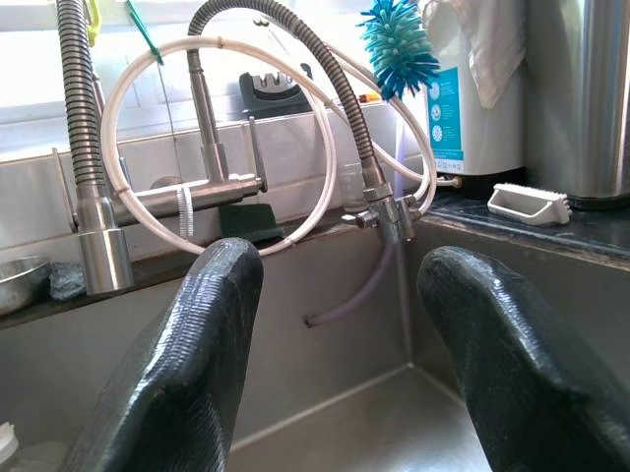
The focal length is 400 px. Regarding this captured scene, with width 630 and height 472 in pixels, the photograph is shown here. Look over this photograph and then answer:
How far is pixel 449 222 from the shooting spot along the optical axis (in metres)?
0.41

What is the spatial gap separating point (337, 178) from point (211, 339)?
438mm

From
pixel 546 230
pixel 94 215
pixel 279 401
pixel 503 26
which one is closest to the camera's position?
pixel 94 215

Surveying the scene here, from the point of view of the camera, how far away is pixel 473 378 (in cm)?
7.8

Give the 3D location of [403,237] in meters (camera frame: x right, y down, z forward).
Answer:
(0.076, 0.007, 0.342)

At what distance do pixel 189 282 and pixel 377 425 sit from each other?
1.476 feet

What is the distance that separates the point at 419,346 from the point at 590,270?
0.26 metres

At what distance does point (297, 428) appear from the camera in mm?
465

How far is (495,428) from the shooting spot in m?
0.07

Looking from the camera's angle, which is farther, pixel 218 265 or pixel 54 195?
pixel 54 195

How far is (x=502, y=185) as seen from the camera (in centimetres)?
40.1

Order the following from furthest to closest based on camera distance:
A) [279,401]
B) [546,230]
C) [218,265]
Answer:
[279,401]
[546,230]
[218,265]

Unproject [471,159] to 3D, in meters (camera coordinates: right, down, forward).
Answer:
(0.174, -0.078, 0.442)

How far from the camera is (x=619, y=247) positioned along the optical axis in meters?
0.28

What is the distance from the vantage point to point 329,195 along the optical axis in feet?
1.53

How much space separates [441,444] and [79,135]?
1.424 ft

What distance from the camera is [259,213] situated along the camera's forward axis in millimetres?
456

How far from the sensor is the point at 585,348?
0.06 metres

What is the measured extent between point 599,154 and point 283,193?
322 mm

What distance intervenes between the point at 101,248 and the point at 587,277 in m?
0.32

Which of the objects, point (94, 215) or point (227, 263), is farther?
point (94, 215)

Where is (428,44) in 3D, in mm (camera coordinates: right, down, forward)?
(99, -161, 346)

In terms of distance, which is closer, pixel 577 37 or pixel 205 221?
pixel 577 37
